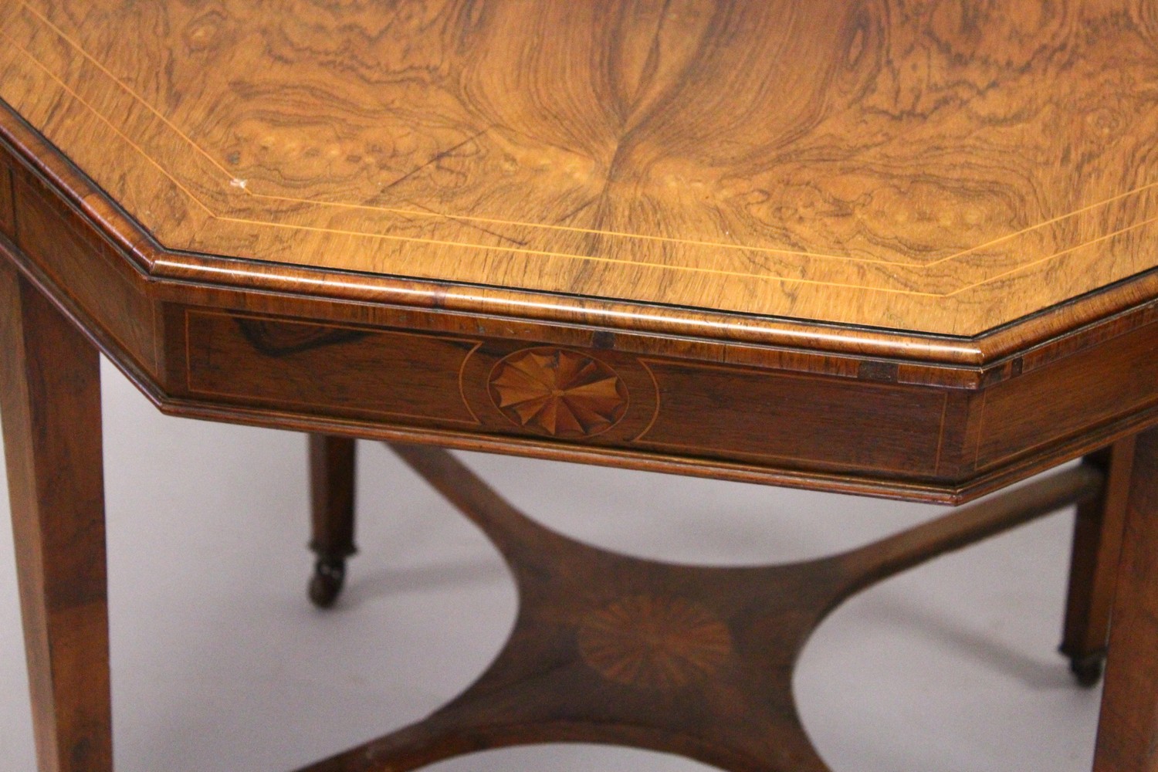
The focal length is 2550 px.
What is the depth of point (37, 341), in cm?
147.4
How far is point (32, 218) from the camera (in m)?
1.420
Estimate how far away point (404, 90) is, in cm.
144.4
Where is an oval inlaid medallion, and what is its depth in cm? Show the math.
Pixel: (653, 641)
Opposite edges: (578, 639), (731, 645)
Size in pixels = √((731 - 578)² + (645 - 639)²) = 153 px
Physical size ≈ 11.0 cm
Distance = focal length × physical size / size in pixels = 2550 × 11.0 / 153 = 183.3 cm
